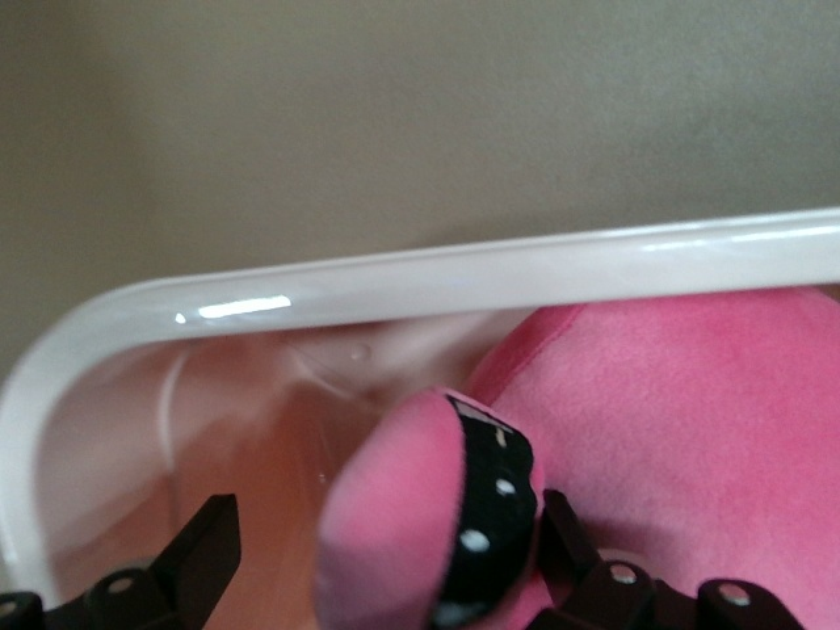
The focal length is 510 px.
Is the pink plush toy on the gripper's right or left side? right
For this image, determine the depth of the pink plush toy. 0.151 m
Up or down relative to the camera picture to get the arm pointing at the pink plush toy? up
